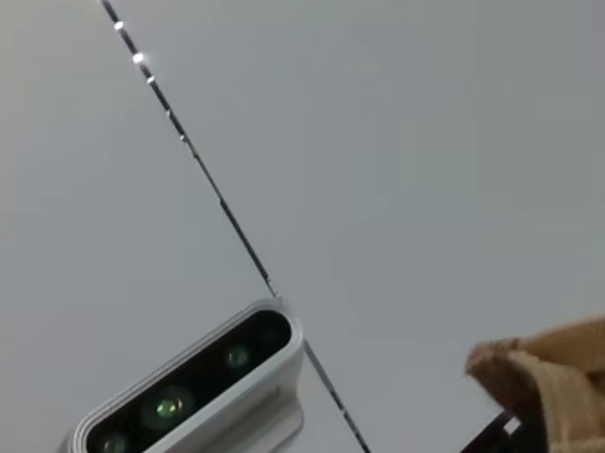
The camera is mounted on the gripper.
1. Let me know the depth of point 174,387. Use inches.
15.2
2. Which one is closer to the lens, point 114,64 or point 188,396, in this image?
point 188,396
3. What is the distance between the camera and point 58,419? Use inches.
30.4
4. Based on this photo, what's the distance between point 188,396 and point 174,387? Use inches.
0.2
